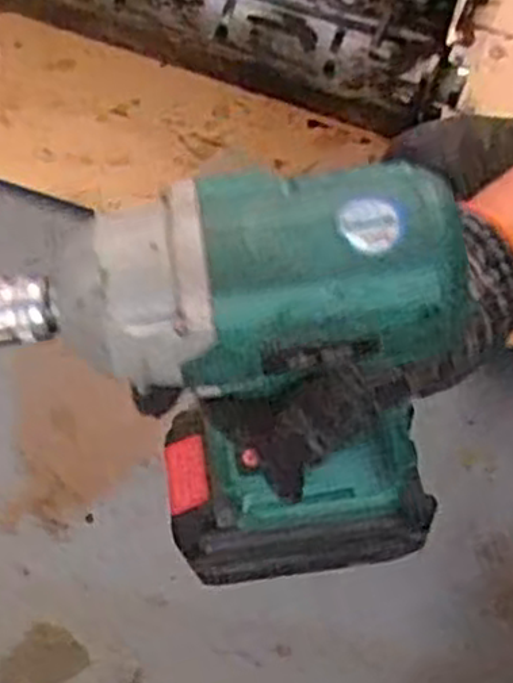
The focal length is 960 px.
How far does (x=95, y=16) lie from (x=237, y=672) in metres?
0.541

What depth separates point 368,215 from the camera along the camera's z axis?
0.937ft

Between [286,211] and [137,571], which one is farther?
[137,571]

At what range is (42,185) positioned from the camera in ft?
2.512

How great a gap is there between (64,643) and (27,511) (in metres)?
0.088

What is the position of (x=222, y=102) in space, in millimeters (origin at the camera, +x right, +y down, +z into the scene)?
(-29, -207, 817)

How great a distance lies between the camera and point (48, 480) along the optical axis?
0.648 meters

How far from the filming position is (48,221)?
2.442 ft

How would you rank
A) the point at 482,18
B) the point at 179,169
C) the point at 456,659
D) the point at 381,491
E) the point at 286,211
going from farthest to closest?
1. the point at 482,18
2. the point at 179,169
3. the point at 456,659
4. the point at 381,491
5. the point at 286,211

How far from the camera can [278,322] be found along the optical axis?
0.283 meters

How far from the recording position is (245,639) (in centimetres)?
61.3

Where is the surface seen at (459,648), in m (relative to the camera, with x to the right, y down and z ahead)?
(0.125, 0.190, 0.621)

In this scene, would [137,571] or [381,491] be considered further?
[137,571]

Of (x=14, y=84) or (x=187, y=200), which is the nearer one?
(x=187, y=200)

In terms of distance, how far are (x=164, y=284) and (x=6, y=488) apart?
40.6 cm

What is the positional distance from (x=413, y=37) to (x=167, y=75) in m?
0.217

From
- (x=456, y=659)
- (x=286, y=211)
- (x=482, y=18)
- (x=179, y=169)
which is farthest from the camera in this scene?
(x=482, y=18)

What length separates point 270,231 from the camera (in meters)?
0.285

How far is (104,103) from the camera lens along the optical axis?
810mm

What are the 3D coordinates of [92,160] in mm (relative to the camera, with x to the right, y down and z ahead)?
(-135, -150, 780)

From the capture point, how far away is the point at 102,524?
637 mm

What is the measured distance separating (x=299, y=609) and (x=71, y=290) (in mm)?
395

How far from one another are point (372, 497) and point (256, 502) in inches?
1.99
